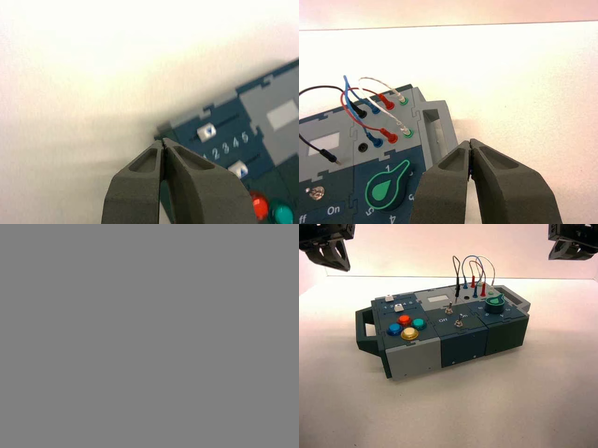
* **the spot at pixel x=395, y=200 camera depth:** 22.2cm
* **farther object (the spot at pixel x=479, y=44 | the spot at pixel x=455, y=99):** the spot at pixel x=479, y=44
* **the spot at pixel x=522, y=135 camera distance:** 33.2cm
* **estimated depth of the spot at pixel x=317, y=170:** 28.5cm
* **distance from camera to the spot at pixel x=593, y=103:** 33.3cm
